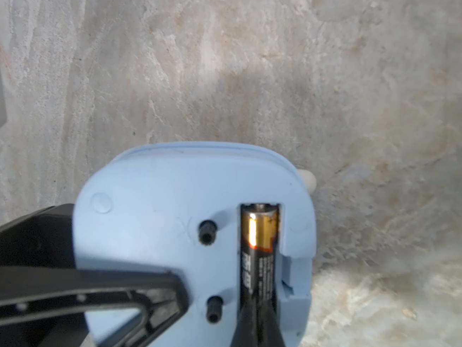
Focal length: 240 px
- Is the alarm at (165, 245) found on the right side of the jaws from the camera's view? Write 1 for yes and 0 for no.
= 0
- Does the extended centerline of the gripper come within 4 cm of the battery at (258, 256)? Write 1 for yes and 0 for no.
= 1
